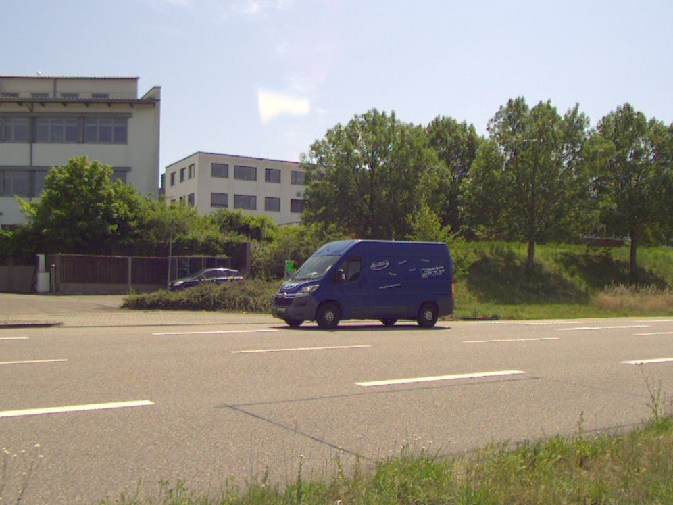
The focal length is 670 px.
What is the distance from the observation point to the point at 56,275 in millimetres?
34397

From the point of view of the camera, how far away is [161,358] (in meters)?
9.91

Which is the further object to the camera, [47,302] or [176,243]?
[176,243]

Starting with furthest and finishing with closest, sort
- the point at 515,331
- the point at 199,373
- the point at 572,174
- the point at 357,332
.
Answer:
the point at 572,174
the point at 515,331
the point at 357,332
the point at 199,373

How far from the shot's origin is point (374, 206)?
4034 centimetres

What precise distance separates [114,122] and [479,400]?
51514 millimetres

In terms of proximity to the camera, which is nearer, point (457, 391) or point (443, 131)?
point (457, 391)

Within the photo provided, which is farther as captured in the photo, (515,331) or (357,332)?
(515,331)

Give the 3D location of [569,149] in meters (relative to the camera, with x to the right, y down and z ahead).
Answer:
(12.79, -5.49, 38.76)

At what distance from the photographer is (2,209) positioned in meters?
48.4

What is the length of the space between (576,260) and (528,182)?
735 centimetres

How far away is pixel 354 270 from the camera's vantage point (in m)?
18.7

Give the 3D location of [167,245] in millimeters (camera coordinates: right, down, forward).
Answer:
(-10104, -438, 38905)

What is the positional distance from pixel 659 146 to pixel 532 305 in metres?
22.3

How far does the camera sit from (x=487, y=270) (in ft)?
126

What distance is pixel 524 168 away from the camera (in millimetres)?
37889

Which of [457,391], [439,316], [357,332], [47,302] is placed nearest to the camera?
[457,391]

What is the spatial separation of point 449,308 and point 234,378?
1275 centimetres

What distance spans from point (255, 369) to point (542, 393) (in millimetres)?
3707

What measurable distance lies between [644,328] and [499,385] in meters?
11.5

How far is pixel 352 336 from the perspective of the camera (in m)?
14.2

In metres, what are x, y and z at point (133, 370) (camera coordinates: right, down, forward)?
(-2.78, 1.55, 8.82)

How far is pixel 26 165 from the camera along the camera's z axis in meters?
48.6
